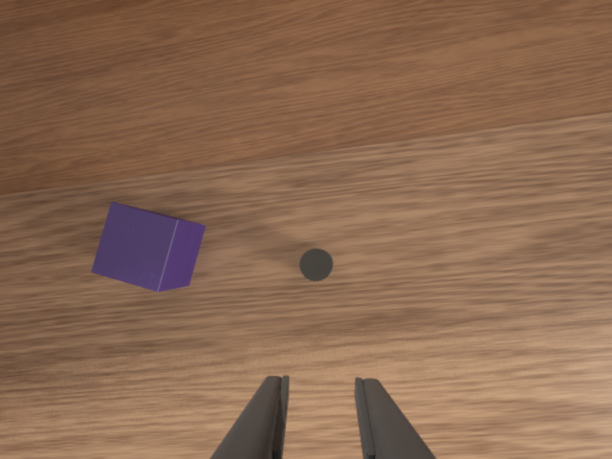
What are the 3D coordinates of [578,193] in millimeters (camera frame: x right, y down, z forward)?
(175, -23, 234)

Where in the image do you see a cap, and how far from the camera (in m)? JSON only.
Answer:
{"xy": [316, 264], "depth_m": 0.221}

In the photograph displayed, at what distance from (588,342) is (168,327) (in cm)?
27.4

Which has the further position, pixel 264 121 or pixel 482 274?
pixel 264 121

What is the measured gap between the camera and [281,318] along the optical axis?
24.7cm

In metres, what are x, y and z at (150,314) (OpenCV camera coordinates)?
(-0.110, 0.060, 0.257)

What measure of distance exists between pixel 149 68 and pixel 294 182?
141 mm

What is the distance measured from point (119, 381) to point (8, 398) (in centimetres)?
8.6

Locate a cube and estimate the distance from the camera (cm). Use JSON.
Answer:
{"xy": [147, 248], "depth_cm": 21.4}

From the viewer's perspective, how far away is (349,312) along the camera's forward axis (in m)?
0.243

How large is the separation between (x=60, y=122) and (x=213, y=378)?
0.729 feet

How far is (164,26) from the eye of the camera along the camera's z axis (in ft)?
0.897

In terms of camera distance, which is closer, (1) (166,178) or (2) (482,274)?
(2) (482,274)

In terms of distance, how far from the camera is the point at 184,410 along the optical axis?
0.819ft

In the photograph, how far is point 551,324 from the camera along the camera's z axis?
0.230m

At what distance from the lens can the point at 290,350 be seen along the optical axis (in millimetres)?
245

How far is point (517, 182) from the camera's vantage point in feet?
0.781

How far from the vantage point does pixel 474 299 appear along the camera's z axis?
0.773 feet
